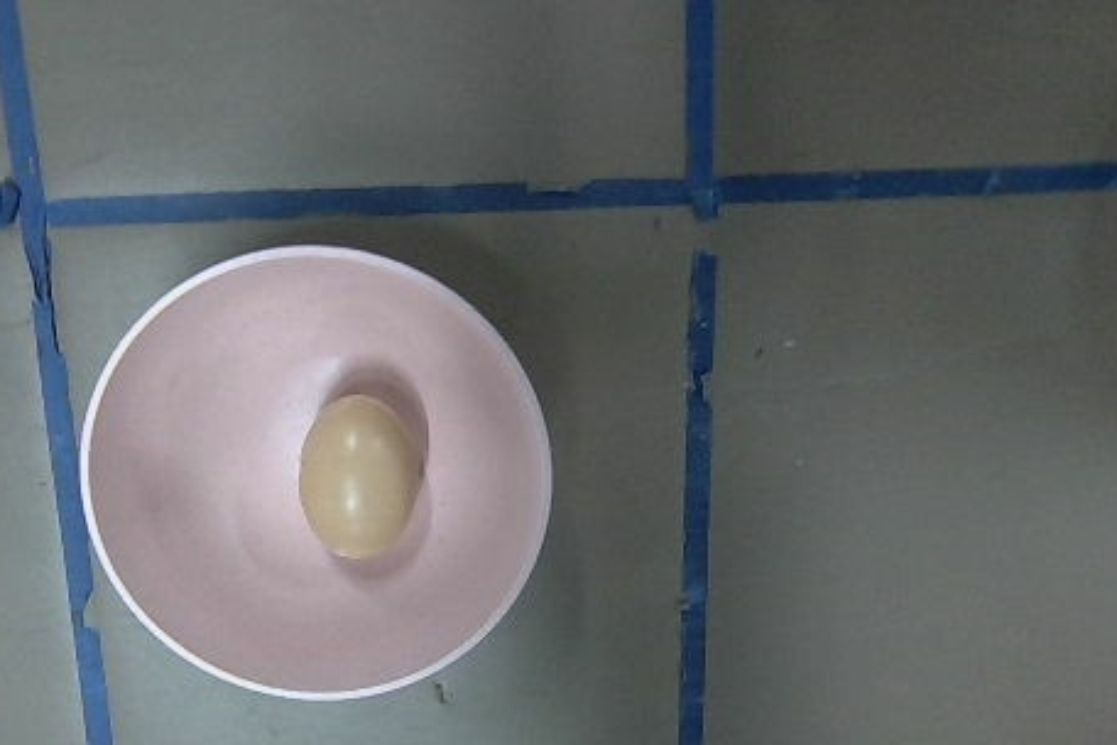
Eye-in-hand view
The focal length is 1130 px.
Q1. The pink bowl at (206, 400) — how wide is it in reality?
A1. About 15.4 centimeters across.

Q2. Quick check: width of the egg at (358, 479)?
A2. I'd estimate 4.2 centimeters.

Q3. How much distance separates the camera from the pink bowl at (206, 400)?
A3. Roughly 41.0 centimeters from the viewpoint.

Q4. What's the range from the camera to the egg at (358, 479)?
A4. I'd estimate 39.3 centimeters.

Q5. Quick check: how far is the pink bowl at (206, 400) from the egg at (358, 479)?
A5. It's about 6.5 centimeters.

